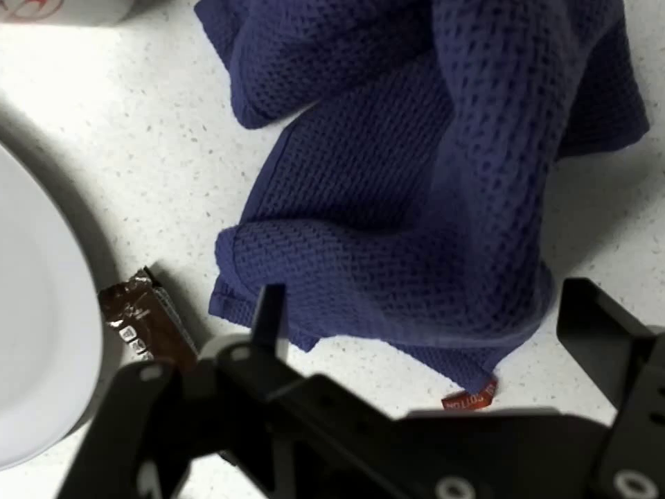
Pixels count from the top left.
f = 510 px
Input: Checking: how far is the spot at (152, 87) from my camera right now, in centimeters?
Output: 24.9 centimetres.
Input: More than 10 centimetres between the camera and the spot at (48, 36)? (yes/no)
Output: Yes.
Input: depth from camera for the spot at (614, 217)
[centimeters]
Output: 26.6 centimetres.
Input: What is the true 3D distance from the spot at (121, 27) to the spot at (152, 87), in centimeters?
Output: 3.0 centimetres.
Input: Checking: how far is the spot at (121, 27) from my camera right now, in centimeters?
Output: 23.9 centimetres.
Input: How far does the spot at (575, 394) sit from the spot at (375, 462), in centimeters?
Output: 28.0 centimetres.
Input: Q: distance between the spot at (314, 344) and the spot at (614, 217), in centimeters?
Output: 17.9 centimetres.
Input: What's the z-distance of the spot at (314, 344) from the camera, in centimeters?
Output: 30.4 centimetres.
